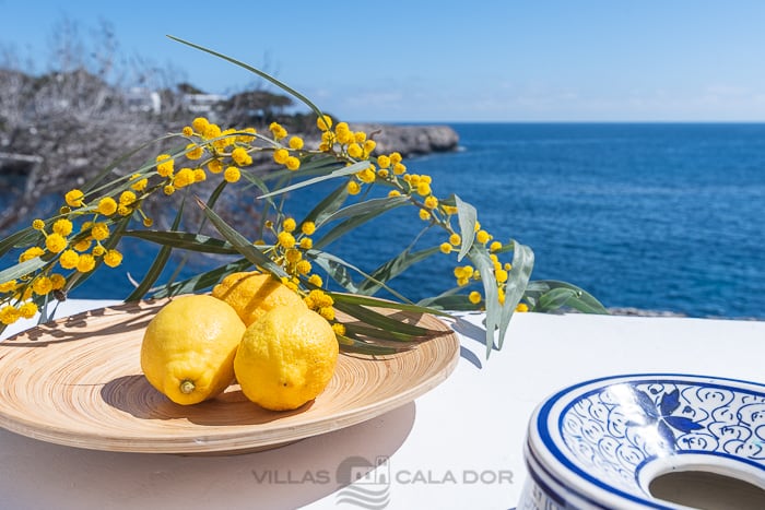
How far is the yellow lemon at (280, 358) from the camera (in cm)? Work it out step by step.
Edge pixels: (233, 359), (338, 359)
Actual size ≈ 9.1 cm
Apparent size = 338 - 233 = 105 px
Focal length ≈ 660 px
Depth = focal length · actual size / apparent size = 660 · 9.1 / 105 = 57.2 cm
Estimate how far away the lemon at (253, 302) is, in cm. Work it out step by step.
Edge pixels: (211, 294), (299, 295)
Actual size ≈ 9.4 cm
Apparent size = √((299 - 211)² + (295 - 294)²) = 88 px
Depth = focal length · actual size / apparent size = 660 · 9.4 / 88 = 70.5 cm
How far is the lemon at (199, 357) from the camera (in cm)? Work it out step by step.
Edge pixels: (191, 294), (191, 405)
Actual size ≈ 10.0 cm
Apparent size = 405 - 294 = 111 px
Depth = focal length · actual size / apparent size = 660 · 10.0 / 111 = 59.5 cm
